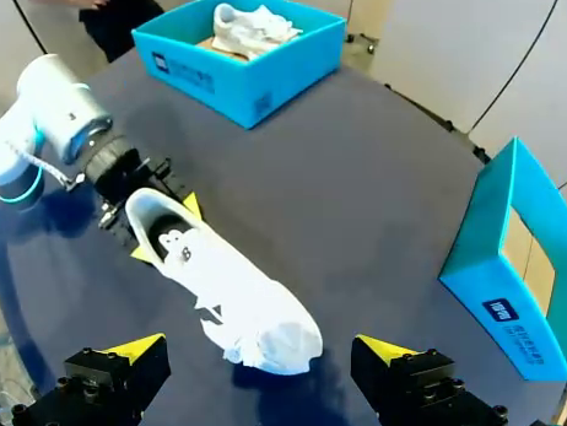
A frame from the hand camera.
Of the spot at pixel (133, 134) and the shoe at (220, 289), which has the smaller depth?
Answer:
Closer: the shoe at (220, 289)
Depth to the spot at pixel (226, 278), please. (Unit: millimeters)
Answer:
It's 254 millimeters away.
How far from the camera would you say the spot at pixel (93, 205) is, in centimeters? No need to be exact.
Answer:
Estimated at 38 centimeters.
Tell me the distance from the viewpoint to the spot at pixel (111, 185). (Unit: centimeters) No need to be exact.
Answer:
Close to 26 centimeters.
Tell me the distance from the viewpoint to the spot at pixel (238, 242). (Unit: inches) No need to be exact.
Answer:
Depth: 14 inches.
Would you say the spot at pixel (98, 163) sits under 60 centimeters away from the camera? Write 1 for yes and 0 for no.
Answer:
1
